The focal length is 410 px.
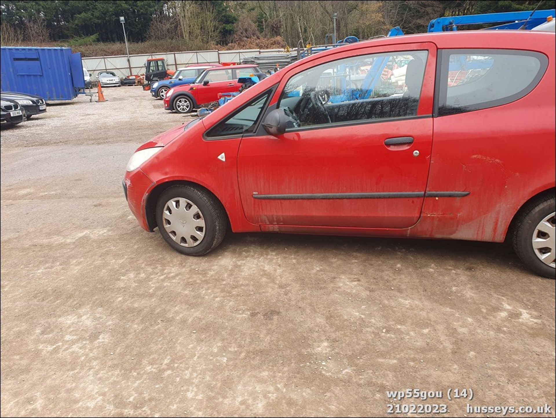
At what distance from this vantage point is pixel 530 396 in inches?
63.9

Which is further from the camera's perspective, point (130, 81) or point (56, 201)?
point (130, 81)

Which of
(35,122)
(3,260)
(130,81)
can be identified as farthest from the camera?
(130,81)

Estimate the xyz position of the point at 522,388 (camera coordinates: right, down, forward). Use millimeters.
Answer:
(1058, 777, 1781)

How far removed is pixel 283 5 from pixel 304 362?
141 feet

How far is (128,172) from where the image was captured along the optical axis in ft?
12.0

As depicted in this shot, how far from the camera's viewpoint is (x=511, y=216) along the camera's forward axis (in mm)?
2727

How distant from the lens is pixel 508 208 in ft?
8.87

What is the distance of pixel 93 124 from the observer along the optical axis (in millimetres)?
13562

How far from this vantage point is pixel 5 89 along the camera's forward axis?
1330mm

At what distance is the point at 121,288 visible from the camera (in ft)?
10.2

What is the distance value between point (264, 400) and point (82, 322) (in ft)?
4.63

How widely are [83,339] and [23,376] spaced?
1.42 ft

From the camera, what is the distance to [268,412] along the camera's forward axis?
5.98 feet

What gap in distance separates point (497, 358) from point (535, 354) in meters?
0.35

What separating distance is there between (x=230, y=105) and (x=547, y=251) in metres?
2.51

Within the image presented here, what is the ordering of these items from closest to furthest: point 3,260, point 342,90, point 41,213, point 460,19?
point 3,260 → point 342,90 → point 41,213 → point 460,19

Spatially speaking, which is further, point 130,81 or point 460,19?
point 130,81

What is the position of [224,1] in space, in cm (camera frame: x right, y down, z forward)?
(-651, -2523, 5009)

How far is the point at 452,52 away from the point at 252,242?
2230mm

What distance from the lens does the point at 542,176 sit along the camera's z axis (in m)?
2.28

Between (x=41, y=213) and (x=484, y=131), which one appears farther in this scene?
(x=41, y=213)

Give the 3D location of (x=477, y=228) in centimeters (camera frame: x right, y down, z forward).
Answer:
(139, 14, 286)
